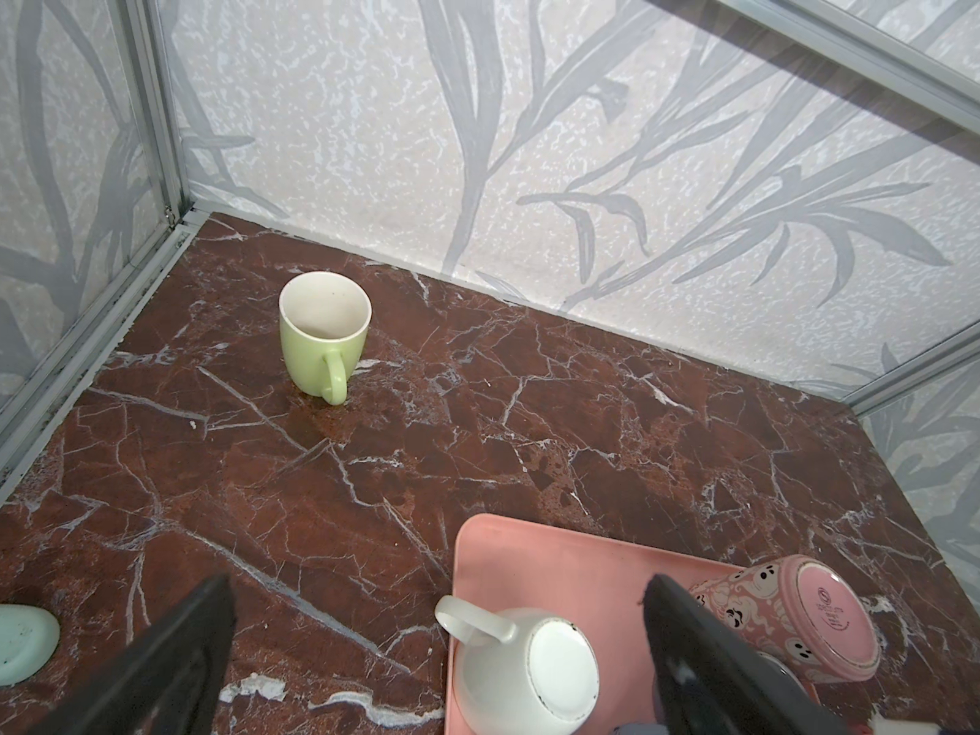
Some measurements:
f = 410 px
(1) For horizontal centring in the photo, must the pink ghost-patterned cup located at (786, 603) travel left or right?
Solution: Left.
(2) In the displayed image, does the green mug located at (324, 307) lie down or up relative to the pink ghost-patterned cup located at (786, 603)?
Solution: Up.
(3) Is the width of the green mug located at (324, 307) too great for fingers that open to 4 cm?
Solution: Yes.
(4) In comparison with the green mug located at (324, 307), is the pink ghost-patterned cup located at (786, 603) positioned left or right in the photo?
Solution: Right.
